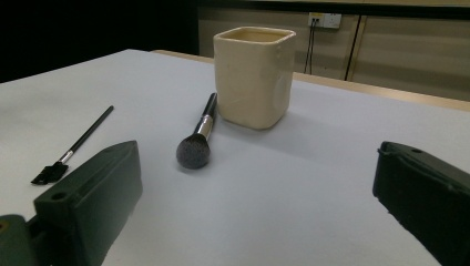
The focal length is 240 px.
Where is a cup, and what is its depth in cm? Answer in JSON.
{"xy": [253, 49], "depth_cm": 24.9}
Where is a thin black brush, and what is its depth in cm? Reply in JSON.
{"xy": [193, 151], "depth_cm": 24.1}
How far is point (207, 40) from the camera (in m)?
1.764
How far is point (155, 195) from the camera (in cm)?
22.0
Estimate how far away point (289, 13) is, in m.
1.402
